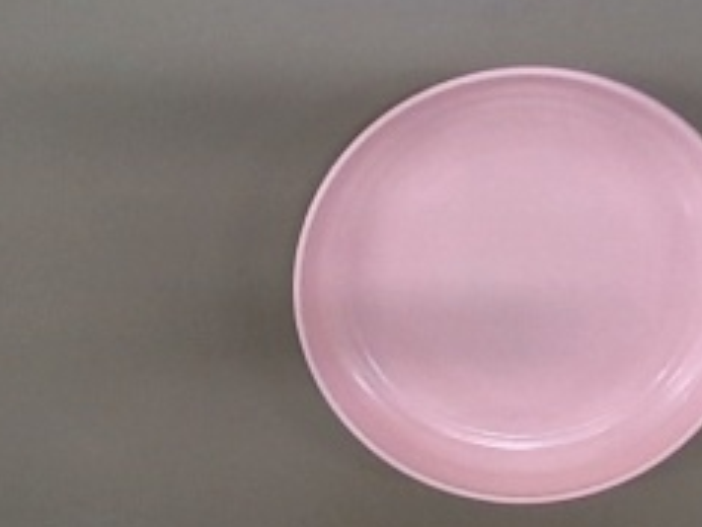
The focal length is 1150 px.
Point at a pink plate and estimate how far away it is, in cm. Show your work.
Location: (528, 270)
Edge pixels: (367, 444), (685, 125)
Size in pixels = √((685 - 367)² + (444 - 125)²) = 450 px
Physical size ≈ 19.8 cm
Distance from the camera = focal length · physical size / size in pixels = 1150 · 19.8 / 450 = 50.6 cm
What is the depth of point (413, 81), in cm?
49.2
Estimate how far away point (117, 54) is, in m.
0.492
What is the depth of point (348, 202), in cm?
49.7
